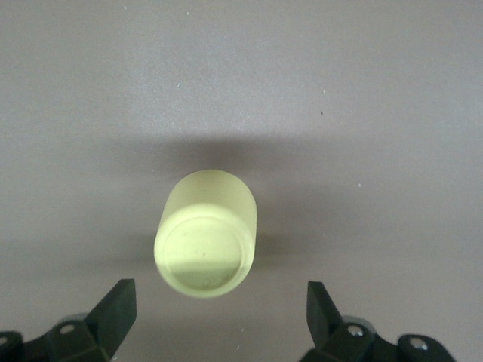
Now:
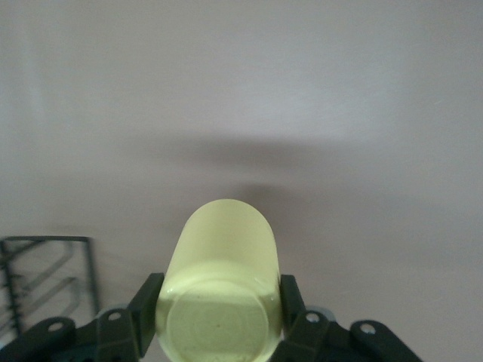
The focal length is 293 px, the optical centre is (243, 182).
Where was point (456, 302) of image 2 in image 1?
[256, 351]
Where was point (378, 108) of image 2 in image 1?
[94, 106]
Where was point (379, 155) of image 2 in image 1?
[111, 172]
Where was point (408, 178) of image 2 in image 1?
[158, 199]
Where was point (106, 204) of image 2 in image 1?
out of view
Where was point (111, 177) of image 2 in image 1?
out of view
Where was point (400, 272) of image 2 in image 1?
[178, 325]
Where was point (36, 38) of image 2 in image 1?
out of view
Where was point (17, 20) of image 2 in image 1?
out of view
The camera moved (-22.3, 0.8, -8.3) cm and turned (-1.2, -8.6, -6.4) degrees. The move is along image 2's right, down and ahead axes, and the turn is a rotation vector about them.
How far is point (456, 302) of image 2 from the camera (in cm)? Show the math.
Match in image 1: (256, 351)
Lens distortion: small
Corrected for the turn = (256, 351) rotated by (1.2, 8.6, 6.4) degrees = (281, 348)
Disparity in x = 281 - 456 = -175 px
Pixels from centre = 281 - 243 = 38 px
Depth = (focal length * move right - pixels from centre * move ahead) / disparity = (293 * (-22.3) - 38 * (-8.3)) / (-175) = (-6533.9 - (-315.4)) / (-175) = -6218.5 / (-175) = 35.5 cm
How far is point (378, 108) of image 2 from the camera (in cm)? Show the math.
Match in image 1: (94, 106)
Lens distortion: small
Corrected for the turn = (94, 106) rotated by (1.2, 8.6, 6.4) degrees = (154, 91)
Disparity in x = 154 - 378 = -224 px
Pixels from centre = 154 - 243 = -89 px
Depth = (focal length * move right - pixels from centre * move ahead) / disparity = (293 * (-22.3) - (-89) * (-8.3)) / (-224) = (-6533.9 - 738.7) / (-224) = -7272.6 / (-224) = 32.5 cm
